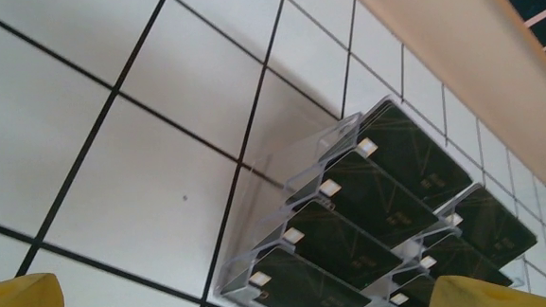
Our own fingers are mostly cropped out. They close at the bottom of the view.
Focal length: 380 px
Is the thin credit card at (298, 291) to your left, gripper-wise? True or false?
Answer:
false
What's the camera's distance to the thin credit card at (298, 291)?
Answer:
Maybe 231 mm.
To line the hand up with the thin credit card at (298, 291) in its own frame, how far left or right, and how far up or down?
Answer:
It's 33 mm right and 105 mm down in the gripper's frame.
